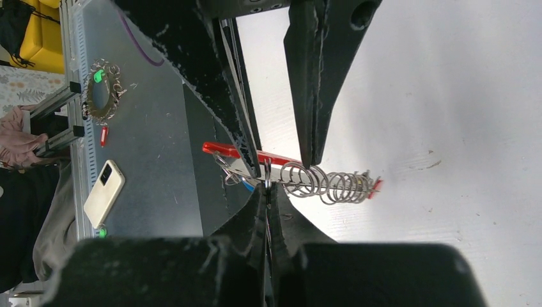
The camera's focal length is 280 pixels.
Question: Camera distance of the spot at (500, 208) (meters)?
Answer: About 0.303 m.

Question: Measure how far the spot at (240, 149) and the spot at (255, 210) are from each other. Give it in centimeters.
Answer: It comes to 3.3 cm.

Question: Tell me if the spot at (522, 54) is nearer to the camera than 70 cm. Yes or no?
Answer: yes

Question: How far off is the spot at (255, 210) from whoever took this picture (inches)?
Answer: 4.0 in or so.

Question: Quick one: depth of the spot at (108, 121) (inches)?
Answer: Roughly 26.7 in.

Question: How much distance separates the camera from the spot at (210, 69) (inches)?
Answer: The camera is 3.5 in from the spot at (210, 69).

